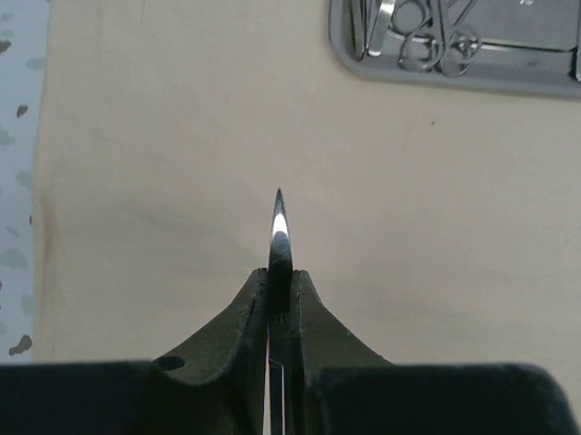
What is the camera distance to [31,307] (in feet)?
1.017

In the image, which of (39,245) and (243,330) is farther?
(39,245)

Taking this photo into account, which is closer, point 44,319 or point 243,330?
point 243,330

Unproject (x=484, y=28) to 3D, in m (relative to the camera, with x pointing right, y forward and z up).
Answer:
(0.148, 0.301, 0.144)

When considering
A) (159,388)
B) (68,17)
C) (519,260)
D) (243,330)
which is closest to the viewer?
(159,388)

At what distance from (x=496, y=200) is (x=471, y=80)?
0.095m

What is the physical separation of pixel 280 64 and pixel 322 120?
0.052 m

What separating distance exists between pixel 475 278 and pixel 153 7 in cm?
31.9

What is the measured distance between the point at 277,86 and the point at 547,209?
23.3 centimetres

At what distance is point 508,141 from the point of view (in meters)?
0.311

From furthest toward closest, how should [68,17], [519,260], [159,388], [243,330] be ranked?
1. [519,260]
2. [68,17]
3. [243,330]
4. [159,388]

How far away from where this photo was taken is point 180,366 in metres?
0.069

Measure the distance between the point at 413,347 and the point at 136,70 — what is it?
29.6cm

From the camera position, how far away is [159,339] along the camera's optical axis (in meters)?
0.315

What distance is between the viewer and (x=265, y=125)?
0.305 m

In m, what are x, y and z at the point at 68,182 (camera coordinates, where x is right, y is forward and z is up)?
(-0.162, 0.304, 0.026)

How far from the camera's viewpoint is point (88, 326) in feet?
1.025

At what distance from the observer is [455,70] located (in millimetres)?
302

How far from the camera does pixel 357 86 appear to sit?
30.4 centimetres

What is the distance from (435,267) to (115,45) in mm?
292

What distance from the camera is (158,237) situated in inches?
12.17

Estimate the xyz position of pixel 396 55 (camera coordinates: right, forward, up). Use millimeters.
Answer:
(79, 300, 122)

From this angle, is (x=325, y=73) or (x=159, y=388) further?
(x=325, y=73)
